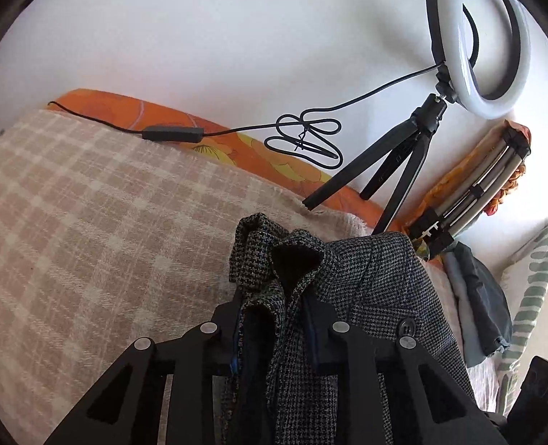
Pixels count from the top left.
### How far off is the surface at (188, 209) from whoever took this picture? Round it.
The camera is 0.17 m from the surface at (188, 209).

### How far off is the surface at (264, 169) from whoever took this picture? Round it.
The camera is 0.26 m from the surface at (264, 169).

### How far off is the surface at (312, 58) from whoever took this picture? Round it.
The camera is 0.20 m from the surface at (312, 58).

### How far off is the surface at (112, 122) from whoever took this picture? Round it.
The camera is 0.19 m from the surface at (112, 122).

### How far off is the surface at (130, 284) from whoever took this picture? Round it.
The camera is 0.11 m from the surface at (130, 284).

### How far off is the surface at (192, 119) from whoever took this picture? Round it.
The camera is 0.26 m from the surface at (192, 119).

